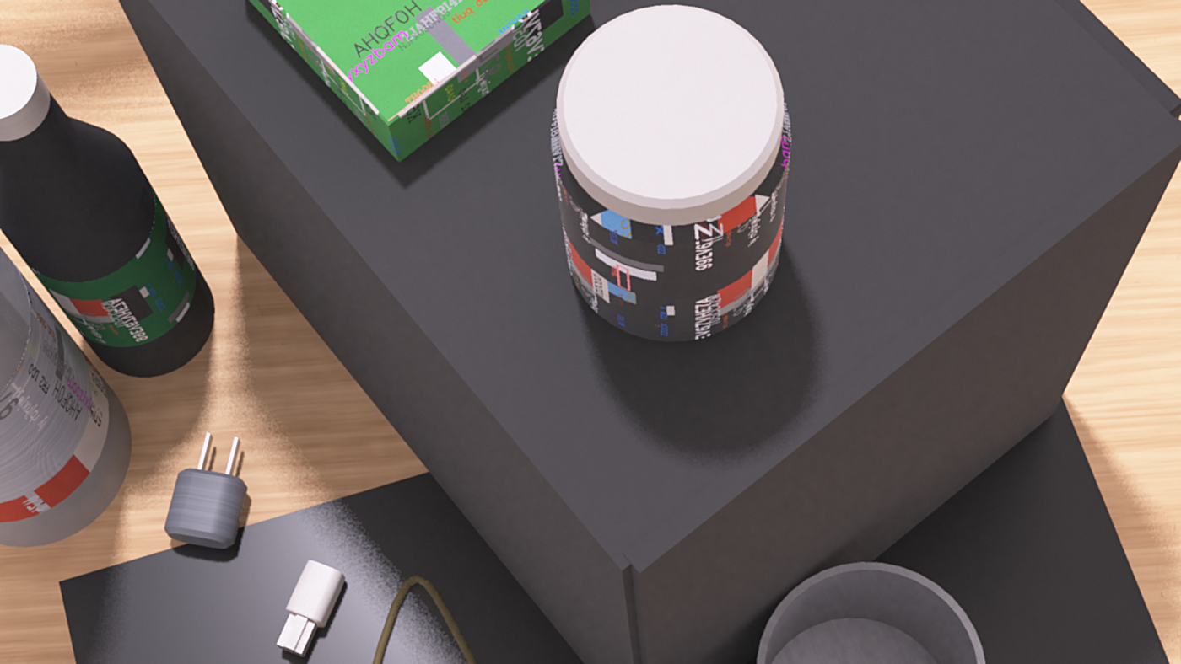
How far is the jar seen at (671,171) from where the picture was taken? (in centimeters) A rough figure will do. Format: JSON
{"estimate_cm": 56}
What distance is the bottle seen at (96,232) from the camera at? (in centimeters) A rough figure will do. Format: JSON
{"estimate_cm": 82}
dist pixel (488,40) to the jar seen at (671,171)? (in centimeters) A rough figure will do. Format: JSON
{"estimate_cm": 12}
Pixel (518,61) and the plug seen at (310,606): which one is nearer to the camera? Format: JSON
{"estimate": "pixel (518,61)"}
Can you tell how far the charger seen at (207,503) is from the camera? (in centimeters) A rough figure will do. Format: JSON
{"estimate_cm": 91}
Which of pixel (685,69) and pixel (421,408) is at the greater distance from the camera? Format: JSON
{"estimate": "pixel (421,408)"}
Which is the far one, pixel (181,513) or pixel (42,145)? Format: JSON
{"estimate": "pixel (181,513)"}
